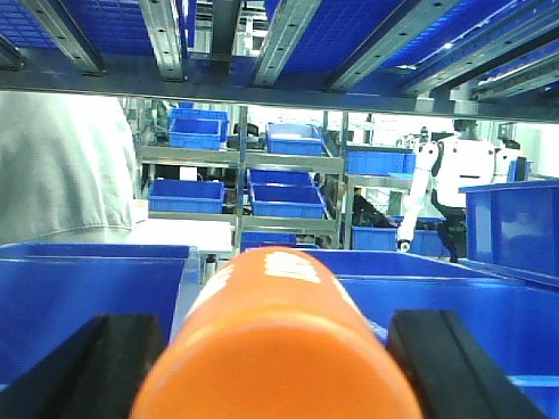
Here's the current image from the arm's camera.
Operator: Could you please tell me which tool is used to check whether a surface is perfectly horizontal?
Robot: A spirit level.
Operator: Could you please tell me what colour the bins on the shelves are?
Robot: The bins on the shelves are blue.
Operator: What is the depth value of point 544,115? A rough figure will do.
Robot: The distance from the camera to point 544,115 comes out to 115 centimeters.
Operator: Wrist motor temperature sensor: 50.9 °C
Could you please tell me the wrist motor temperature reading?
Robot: The wrist motor temperature reading is 50.9 °C.
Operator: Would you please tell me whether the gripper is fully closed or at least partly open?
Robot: At least partly open.
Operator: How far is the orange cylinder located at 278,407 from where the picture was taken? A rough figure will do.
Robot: The scene depth at the orange cylinder located at 278,407 is 8 centimeters.
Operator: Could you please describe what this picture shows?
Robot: A shiny, rounded orange object is held up close to the camera between dark, blurry gripper fingers, with blue bins, metal shelving and a white robot in the background.
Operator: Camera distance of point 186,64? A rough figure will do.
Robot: Along the camera's viewing axis, point 186,64 is 103 centimeters out.
